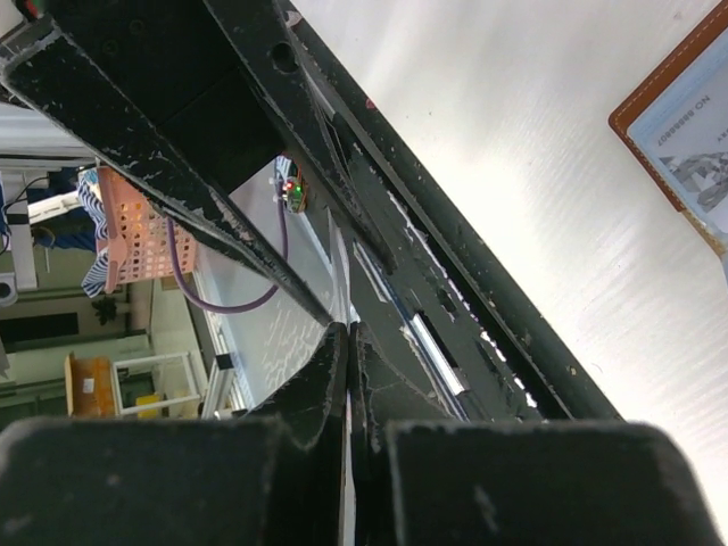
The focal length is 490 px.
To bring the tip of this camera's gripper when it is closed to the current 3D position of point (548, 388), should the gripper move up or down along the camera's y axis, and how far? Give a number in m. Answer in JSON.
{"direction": "down", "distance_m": 0.050}

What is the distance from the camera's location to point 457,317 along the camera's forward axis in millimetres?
348

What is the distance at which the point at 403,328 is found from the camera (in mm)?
398

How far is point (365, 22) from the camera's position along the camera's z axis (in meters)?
0.42

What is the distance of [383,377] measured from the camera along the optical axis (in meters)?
0.10

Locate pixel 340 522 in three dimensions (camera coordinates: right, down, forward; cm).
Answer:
(-0.3, 3.4, 6.6)

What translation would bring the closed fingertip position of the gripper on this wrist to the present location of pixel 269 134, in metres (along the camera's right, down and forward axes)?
(-0.031, -0.069, 0.035)

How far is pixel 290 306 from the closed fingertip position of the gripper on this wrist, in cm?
46.3

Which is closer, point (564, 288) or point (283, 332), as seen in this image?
point (564, 288)

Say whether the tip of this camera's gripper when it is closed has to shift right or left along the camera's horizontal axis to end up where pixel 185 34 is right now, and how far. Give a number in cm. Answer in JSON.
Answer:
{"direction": "left", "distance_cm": 5.0}

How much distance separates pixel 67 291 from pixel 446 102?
213.76 inches

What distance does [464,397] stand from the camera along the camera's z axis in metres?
0.35

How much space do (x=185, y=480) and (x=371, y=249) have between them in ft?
0.48

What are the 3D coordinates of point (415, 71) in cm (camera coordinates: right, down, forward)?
(3.8, -15.1, 36.8)

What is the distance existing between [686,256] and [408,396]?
0.19m

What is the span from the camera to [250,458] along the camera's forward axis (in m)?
0.03

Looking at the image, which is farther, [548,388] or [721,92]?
[548,388]

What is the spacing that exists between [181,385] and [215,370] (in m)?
4.31

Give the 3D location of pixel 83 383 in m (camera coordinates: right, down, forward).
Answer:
(-2.761, 1.093, 4.745)

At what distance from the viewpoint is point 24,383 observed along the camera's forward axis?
4.75m

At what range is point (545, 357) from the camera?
0.946 ft

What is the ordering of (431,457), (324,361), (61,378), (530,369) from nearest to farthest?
(431,457), (324,361), (530,369), (61,378)

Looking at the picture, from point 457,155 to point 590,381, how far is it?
0.548 feet

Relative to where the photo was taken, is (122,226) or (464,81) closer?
(464,81)

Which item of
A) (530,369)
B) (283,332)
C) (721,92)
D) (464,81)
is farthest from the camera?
(283,332)

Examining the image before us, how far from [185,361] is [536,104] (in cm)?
482.2

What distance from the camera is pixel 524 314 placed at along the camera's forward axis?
29.9 cm
